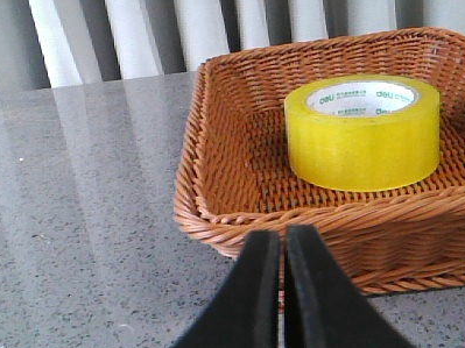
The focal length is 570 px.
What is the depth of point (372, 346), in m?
0.07
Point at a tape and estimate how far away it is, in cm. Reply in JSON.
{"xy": [363, 130], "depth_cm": 35.7}
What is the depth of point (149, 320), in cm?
29.5
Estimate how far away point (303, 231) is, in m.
0.11
